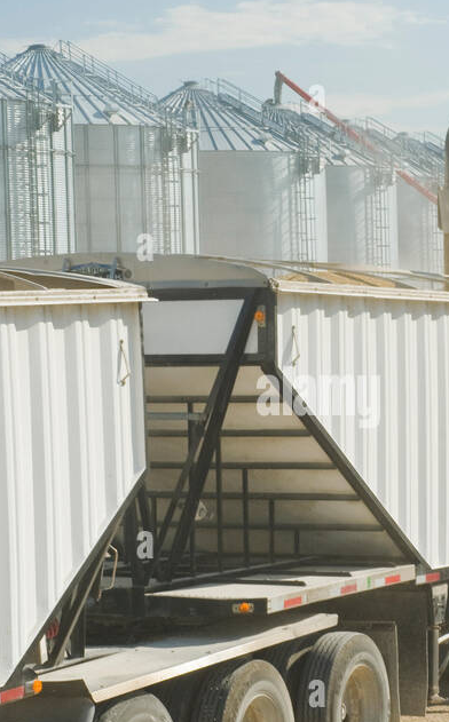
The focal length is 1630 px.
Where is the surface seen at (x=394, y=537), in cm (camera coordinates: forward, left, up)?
(1162, -122, -127)

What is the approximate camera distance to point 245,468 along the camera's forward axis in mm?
11884

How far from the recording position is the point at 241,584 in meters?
11.2

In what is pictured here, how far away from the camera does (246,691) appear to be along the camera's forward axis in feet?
32.8

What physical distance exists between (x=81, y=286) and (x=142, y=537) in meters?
2.73

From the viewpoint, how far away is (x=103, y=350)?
894 centimetres

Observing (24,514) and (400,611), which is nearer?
(24,514)

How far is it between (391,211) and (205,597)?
5737cm

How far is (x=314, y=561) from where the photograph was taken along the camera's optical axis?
12.2 metres

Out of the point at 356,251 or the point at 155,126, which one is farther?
the point at 356,251

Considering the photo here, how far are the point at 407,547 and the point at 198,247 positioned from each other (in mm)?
45512

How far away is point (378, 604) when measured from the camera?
12.3m

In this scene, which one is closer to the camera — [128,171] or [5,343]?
[5,343]

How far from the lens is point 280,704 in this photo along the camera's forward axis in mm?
10360

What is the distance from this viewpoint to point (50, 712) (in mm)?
8572

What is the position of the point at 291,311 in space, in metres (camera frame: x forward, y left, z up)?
(10.49, -0.43, 0.32)

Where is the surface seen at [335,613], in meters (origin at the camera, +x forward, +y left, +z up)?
(12.04, -0.82, -1.88)

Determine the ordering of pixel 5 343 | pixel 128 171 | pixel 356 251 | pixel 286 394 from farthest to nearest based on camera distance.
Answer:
1. pixel 356 251
2. pixel 128 171
3. pixel 286 394
4. pixel 5 343

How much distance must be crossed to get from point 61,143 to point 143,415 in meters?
40.9

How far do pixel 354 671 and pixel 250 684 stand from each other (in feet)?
4.88

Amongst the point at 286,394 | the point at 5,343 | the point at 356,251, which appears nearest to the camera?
the point at 5,343

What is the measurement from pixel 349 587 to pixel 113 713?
2714mm

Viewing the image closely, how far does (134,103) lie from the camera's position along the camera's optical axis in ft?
188
